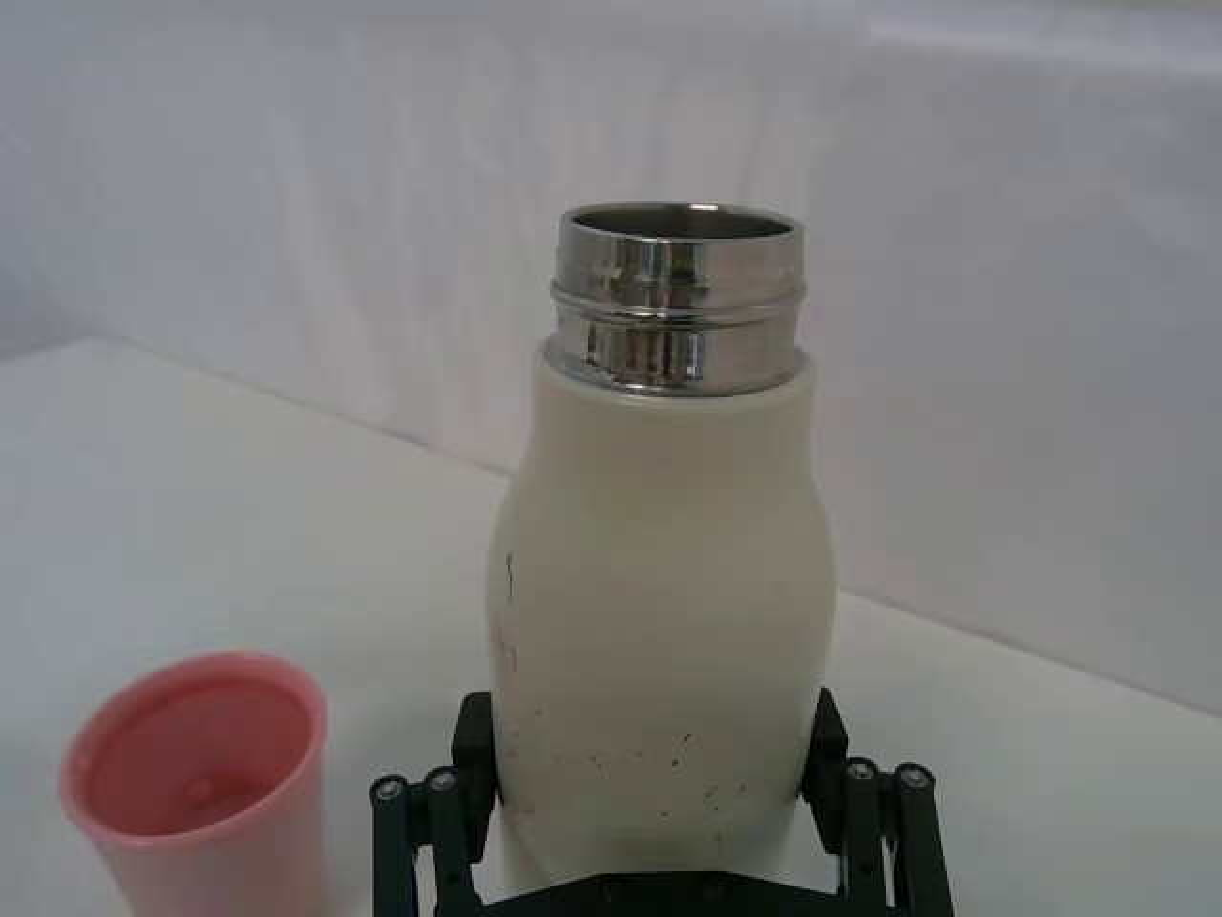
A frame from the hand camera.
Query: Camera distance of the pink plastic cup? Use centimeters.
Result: Roughly 24.7 centimetres.
